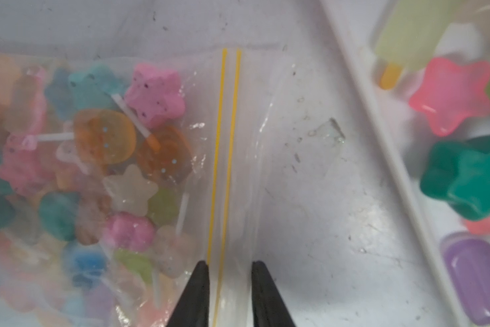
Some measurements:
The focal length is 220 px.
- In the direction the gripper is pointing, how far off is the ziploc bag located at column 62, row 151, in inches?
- 0.7 inches
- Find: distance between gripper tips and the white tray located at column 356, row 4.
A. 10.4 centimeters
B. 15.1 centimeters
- A
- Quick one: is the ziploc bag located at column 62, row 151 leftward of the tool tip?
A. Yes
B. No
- A
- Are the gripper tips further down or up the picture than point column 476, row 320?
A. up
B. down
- A
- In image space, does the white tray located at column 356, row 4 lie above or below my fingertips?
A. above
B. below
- A
